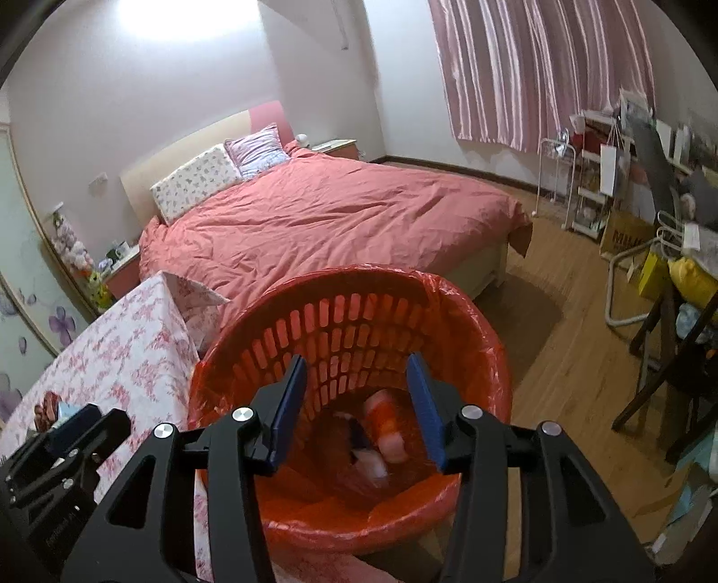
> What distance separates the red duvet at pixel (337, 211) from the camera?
1029 mm
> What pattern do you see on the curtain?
The curtain has vertical stripes.
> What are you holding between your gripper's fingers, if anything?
I'm not holding anything, as my fingers are open and apart.
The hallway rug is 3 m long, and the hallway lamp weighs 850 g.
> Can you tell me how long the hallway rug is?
3 m
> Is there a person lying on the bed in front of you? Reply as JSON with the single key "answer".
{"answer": "no"}
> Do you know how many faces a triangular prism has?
A triangular prism has five faces.
